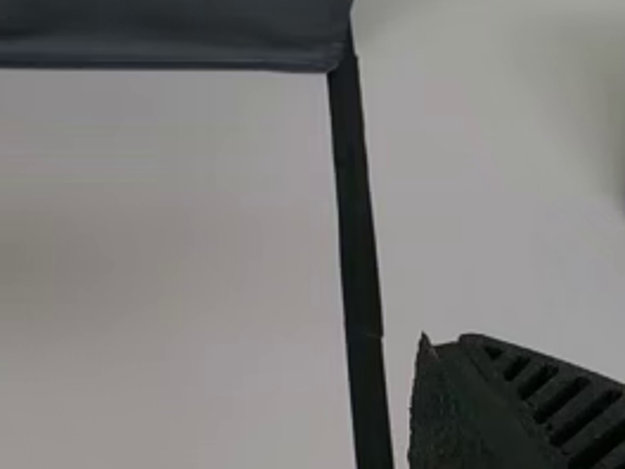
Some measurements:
* **range to the spot at (x=327, y=309):** 483 millimeters.
* **est. distance the spot at (x=391, y=221) to the spot at (x=121, y=342):** 160 millimeters.
* **the spot at (x=36, y=299) depth (from camera):** 459 millimeters.
